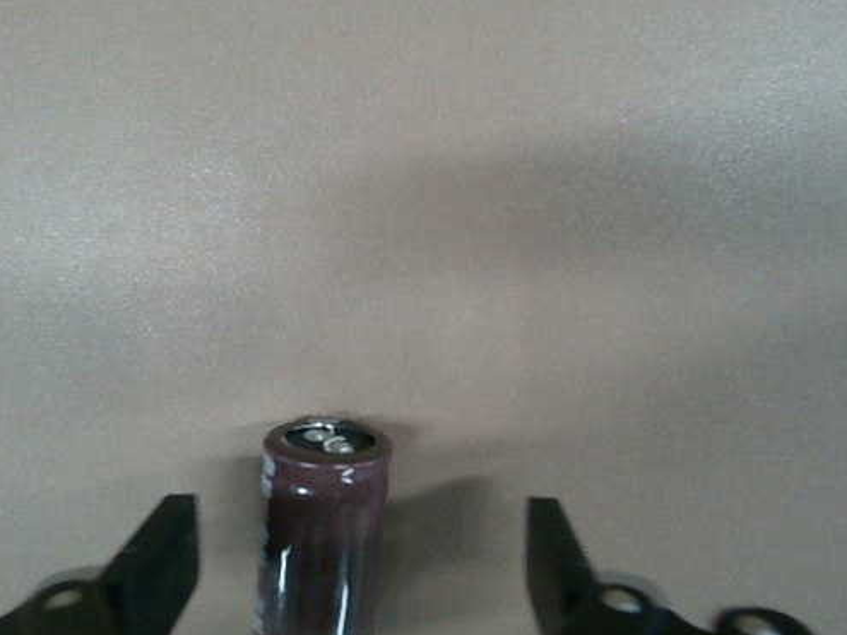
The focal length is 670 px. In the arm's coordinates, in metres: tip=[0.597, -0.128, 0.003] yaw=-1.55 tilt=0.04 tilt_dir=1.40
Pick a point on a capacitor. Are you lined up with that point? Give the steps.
Capacitor: at (325, 464)
Going straight down, the gripper lands at: (360, 542)
Gap right in the image ≈ -0.004 m
Gap up in the image ≈ 0.028 m
Image right, in the arm's axes = (cos(yaw), sin(yaw)) = (cos(-1.55), sin(-1.55)) = (0.021, -1.000)
Image up, in the arm's axes = (-sin(yaw), cos(yaw)) = (1.000, 0.021)
Move = gap right × image right + gap up × image up = -0.004 × (0.021, -1.000) + 0.028 × (1.000, 0.021) = (0.028, 0.005) m
New position = tip + move = (0.597, -0.128) + (0.028, 0.005) = (0.625, -0.123) m
Distance to move = √(0.028² + 0.005²) = 0.028 m
Lined up (within 0.02 m)? 0.028 ≥ 0.02, so no
